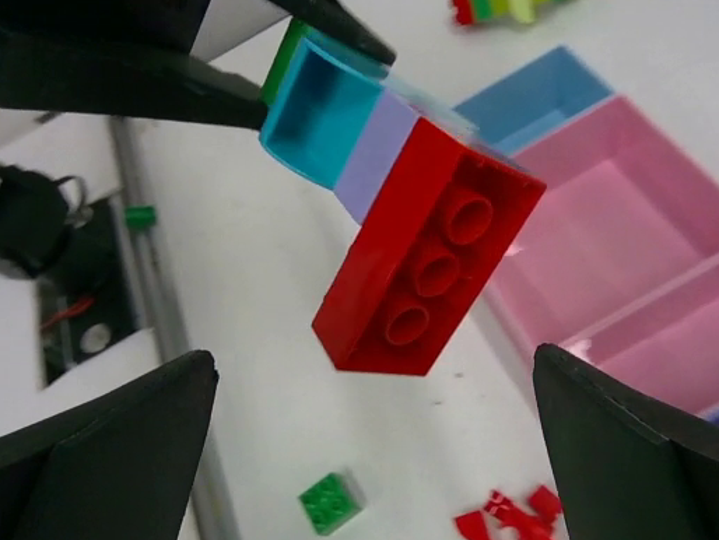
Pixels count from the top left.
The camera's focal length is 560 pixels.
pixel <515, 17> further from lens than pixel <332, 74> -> yes
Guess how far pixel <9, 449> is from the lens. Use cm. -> 8.4 cm
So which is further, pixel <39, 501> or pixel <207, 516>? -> pixel <207, 516>
